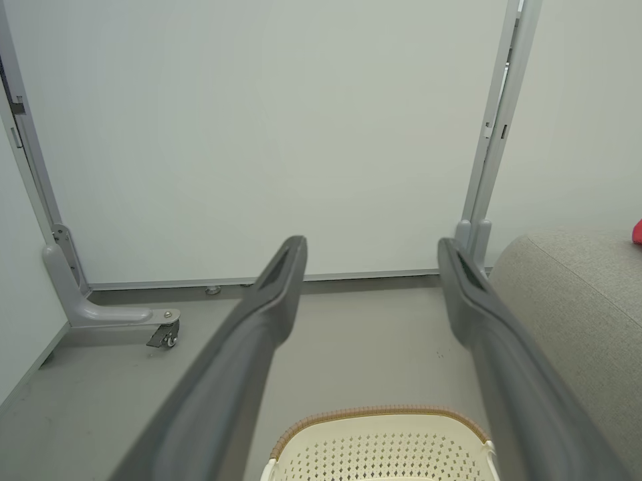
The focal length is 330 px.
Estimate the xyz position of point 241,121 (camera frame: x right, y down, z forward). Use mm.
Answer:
(-165, -249, 703)

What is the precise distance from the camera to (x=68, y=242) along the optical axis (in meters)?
0.78

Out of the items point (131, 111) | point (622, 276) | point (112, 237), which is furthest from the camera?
point (112, 237)

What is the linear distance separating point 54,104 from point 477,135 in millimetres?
895

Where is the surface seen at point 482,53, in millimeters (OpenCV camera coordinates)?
(359, -418, 674)

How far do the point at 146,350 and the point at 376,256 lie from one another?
0.58 metres

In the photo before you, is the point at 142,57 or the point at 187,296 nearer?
the point at 142,57

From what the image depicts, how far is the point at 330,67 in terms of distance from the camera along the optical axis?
667 millimetres

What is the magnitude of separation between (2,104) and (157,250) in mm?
385

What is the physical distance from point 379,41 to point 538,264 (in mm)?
537

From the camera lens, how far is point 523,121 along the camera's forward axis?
2.452 feet

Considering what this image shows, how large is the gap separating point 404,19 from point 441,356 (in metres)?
0.74

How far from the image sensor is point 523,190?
83.6cm

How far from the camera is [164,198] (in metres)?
0.76

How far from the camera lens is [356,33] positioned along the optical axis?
63.9 cm

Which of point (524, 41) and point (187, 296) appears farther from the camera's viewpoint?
point (187, 296)

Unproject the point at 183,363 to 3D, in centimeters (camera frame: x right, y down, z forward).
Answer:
(-29.0, 26.3, 74.3)

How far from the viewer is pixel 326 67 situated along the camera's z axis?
66.6 centimetres

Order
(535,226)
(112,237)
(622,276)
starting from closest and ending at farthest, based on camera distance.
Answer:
(622,276), (112,237), (535,226)

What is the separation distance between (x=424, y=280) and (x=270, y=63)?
730 millimetres

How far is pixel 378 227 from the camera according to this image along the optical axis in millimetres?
850

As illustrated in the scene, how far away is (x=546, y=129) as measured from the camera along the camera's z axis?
76.0 centimetres

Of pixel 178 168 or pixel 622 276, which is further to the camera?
pixel 178 168
